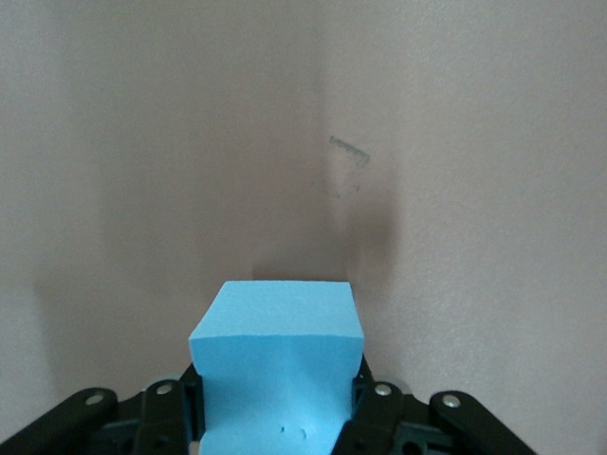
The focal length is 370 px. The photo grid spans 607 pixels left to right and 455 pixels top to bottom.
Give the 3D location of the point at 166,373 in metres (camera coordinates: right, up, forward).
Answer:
(-0.076, -0.077, 0.198)

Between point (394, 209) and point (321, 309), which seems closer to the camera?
point (321, 309)

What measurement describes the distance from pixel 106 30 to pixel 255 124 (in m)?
0.082

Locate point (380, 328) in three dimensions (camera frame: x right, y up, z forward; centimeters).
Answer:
(3.6, -4.7, 17.9)

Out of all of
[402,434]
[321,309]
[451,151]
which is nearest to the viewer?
[402,434]

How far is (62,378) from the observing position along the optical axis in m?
0.210

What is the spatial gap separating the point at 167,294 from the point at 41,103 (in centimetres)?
11.2

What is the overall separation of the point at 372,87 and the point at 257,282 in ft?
0.325

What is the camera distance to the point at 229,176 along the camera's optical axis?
174mm

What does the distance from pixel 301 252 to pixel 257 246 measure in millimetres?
22

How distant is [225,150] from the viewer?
172mm

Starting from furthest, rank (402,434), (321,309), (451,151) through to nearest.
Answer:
1. (451,151)
2. (321,309)
3. (402,434)

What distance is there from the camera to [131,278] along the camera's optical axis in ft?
0.628

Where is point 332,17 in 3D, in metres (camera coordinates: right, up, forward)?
(0.011, 0.091, 0.154)

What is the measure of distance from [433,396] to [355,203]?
90 millimetres

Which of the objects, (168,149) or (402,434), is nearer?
(402,434)

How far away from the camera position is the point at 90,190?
18.5 centimetres

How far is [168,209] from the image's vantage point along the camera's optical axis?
0.181 meters

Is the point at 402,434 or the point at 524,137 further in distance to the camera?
the point at 524,137

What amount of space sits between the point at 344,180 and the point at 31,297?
7.20 inches

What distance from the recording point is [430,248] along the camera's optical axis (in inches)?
6.63

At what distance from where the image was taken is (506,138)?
0.508ft

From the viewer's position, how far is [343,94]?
0.160 m
